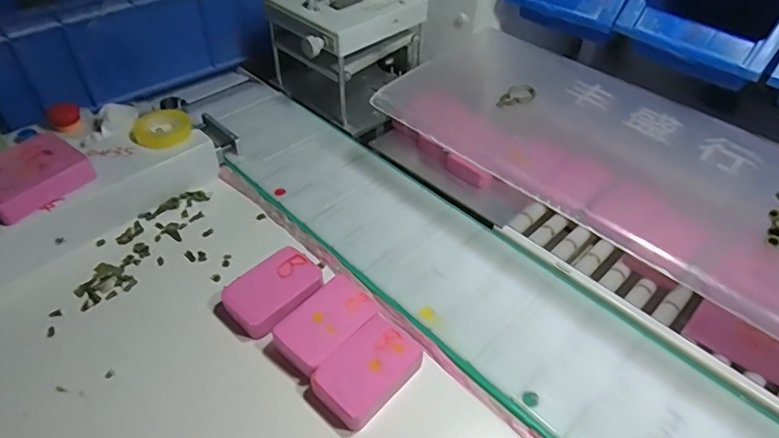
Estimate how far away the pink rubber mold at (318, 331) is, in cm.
38.1
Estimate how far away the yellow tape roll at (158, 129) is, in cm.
49.5
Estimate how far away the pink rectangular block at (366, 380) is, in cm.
35.7
